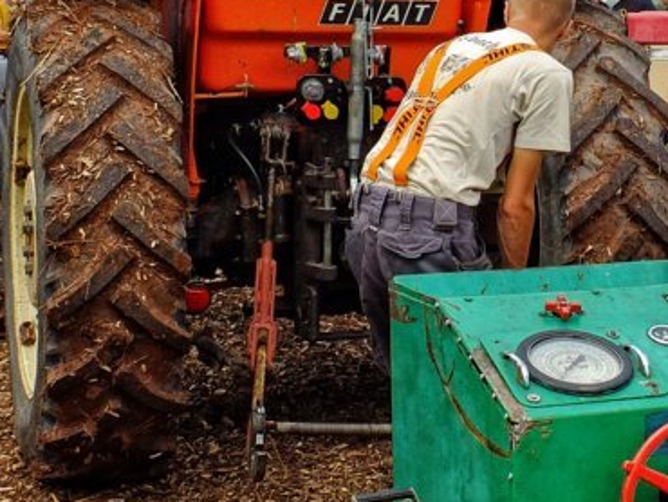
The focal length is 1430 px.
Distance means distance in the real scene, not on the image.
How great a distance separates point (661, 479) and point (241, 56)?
2.80 metres

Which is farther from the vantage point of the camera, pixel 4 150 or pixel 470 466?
pixel 4 150

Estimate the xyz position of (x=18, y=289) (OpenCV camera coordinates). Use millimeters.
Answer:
(-1130, 137, 5273)

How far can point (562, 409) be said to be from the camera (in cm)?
228

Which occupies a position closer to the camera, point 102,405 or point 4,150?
point 102,405

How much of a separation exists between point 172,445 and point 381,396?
4.49ft

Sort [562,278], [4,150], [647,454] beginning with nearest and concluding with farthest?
[647,454] < [562,278] < [4,150]

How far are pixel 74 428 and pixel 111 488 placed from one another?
1.39 feet

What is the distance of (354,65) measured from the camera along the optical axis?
4.48 m

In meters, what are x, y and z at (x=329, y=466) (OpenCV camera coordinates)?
(-0.01, 0.72, 4.83)

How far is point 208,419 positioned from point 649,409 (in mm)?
3202

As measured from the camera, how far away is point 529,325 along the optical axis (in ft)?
8.11

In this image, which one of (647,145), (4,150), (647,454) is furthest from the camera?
(4,150)

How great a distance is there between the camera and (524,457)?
2.25 m

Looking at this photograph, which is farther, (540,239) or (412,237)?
(540,239)

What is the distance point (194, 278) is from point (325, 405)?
690mm

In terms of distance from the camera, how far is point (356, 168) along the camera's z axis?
4.53 metres

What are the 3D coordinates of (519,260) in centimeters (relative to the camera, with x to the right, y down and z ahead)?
(51, 3, 392)

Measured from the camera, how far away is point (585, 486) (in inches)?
89.8

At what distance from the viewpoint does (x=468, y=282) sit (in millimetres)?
2846

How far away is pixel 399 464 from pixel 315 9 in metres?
2.15

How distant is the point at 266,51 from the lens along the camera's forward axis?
4.73 metres

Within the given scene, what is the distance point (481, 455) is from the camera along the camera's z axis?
2.36 metres
